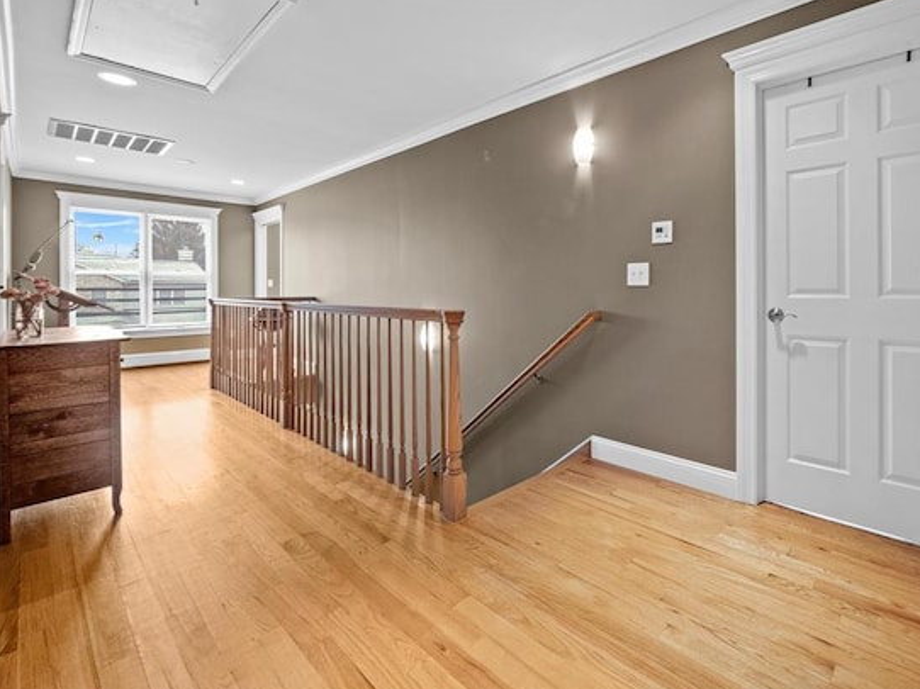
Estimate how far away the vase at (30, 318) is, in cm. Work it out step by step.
Edges: (26, 300), (26, 338)
Real span ≈ 19.0 cm
Span in pixels = 338 - 300 = 38 px
Focal length ≈ 490 px
Depth = focal length * real span / span in pixels = 490 * 19.0 / 38 = 245.0 cm
